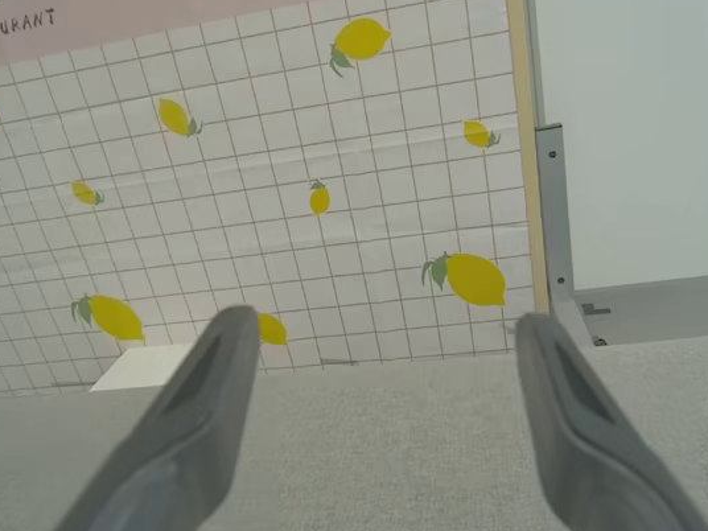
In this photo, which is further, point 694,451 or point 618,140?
point 618,140

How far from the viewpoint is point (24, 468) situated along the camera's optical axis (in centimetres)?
42.1

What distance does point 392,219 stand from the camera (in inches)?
35.25

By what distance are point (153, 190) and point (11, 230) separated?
0.26 metres

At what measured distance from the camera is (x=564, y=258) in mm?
1039

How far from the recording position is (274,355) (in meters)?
1.01

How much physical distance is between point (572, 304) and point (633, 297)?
0.348 feet

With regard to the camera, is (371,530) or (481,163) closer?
(371,530)

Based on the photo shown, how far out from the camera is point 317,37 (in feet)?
2.68

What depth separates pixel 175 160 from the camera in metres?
0.92

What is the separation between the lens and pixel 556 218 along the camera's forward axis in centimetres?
100.5

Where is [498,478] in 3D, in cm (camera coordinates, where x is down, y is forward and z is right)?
(10.7, 32.5, 7.3)

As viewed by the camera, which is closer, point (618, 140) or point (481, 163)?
point (481, 163)

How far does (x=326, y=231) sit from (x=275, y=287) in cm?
12.3

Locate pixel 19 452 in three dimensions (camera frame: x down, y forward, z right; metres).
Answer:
(0.126, 0.439, -0.224)

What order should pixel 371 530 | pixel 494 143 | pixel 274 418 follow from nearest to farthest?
pixel 371 530 → pixel 274 418 → pixel 494 143

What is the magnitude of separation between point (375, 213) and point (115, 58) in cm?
40.4

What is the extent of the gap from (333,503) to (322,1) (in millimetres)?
646

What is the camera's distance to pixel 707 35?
0.89 meters

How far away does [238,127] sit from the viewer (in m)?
0.88

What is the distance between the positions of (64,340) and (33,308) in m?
0.07

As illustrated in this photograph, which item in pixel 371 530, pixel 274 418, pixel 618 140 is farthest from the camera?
pixel 618 140

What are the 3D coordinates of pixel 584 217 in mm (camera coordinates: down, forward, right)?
(-75, 1023, 366)
